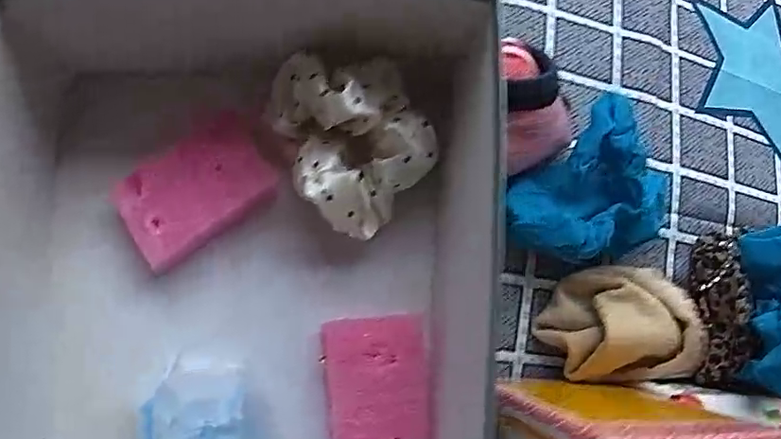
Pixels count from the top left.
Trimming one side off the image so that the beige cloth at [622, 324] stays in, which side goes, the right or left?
left
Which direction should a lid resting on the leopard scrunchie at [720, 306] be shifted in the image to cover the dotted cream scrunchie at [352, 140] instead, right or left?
left
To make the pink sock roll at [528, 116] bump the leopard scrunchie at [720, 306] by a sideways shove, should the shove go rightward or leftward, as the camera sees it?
rightward
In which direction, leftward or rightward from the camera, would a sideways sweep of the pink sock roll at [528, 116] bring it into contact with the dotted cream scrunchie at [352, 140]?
leftward
